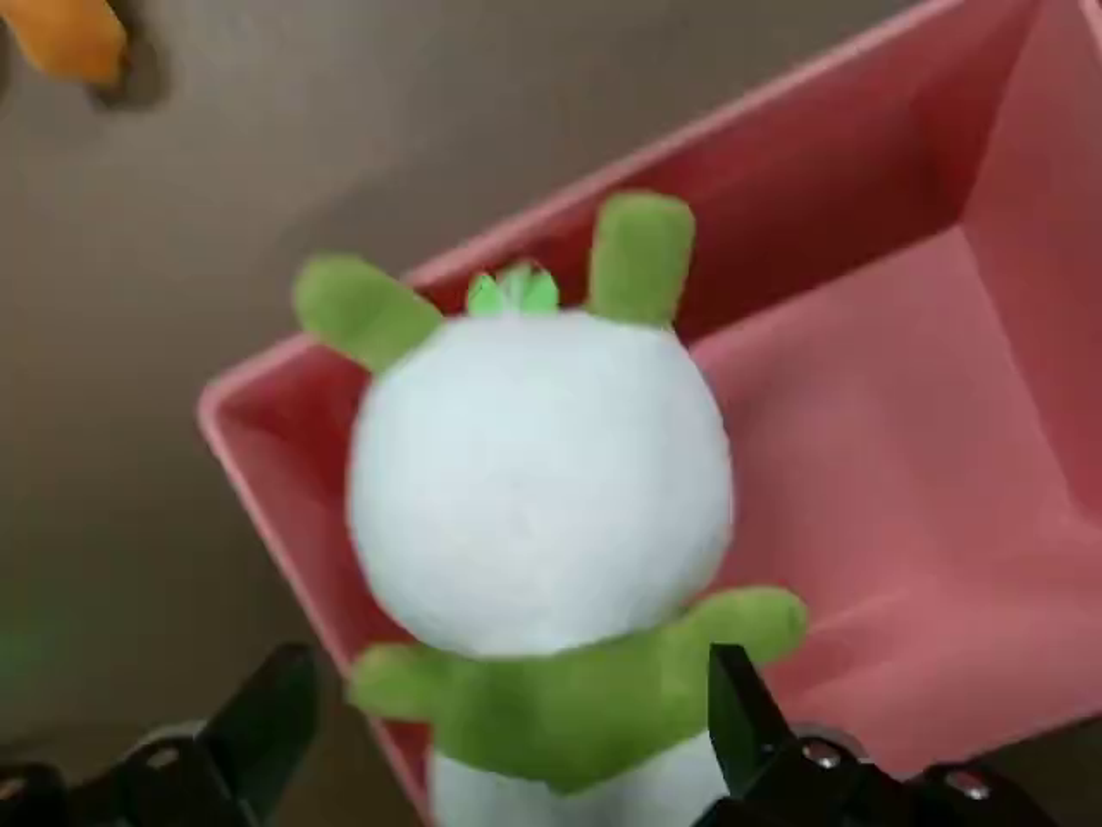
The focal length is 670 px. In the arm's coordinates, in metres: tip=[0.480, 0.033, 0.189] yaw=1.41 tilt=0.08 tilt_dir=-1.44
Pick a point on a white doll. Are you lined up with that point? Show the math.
White doll: pixel (541, 491)
Going straight down, the gripper lands at: (535, 584)
Offset right in the image ≈ 0.002 m
Offset up in the image ≈ 0.028 m
Image right, in the arm's axes = (cos(yaw), sin(yaw)) = (cos(1.41), sin(1.41)) = (0.160, 0.987)
Image up, in the arm's axes = (-sin(yaw), cos(yaw)) = (-0.987, 0.160)
Move = offset right × image right + offset up × image up = 0.002 × (0.160, 0.987) + 0.028 × (-0.987, 0.160) = (-0.027, 0.006) m
Target = tip + move = (0.480, 0.033) + (-0.027, 0.006) = (0.453, 0.039) m
Distance to move = √((-0.027)² + 0.006²) = 0.028 m
Lined up (within 0.02 m)? 0.028 ≥ 0.02, so no
